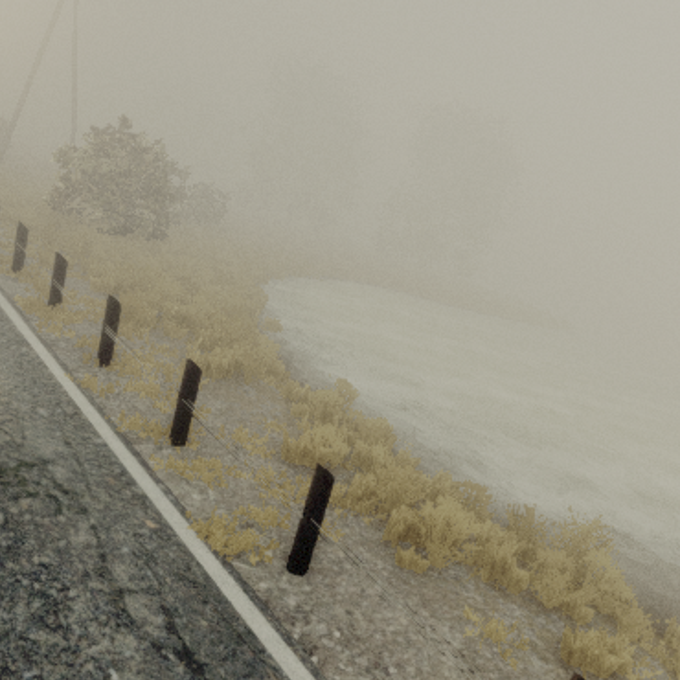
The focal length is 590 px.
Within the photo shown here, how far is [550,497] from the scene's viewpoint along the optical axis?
30.7 feet

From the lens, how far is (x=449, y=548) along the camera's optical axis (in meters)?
6.17

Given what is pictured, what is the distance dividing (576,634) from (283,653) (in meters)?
2.85

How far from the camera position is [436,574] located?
18.6 ft

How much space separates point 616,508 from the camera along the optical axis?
32.0 ft

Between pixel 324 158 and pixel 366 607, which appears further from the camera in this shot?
pixel 324 158

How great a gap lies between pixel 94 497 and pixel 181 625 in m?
1.73

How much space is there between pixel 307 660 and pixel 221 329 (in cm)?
781

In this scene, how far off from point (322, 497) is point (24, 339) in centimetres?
577

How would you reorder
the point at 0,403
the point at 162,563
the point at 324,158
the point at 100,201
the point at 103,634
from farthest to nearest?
1. the point at 324,158
2. the point at 100,201
3. the point at 0,403
4. the point at 162,563
5. the point at 103,634

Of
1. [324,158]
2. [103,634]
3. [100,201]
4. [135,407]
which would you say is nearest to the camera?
[103,634]

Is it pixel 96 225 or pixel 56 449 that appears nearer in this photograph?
pixel 56 449

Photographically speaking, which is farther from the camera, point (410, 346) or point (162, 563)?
point (410, 346)

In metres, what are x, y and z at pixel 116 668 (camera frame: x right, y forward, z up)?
(-1.30, 3.44, -1.94)

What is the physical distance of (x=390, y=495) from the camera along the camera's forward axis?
21.7 feet

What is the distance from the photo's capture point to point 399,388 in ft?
45.0

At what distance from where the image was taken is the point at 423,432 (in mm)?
10850

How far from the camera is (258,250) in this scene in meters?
27.4

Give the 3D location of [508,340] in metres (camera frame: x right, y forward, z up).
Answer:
(8.72, 29.50, -0.13)

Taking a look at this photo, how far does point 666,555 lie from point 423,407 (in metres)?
5.73
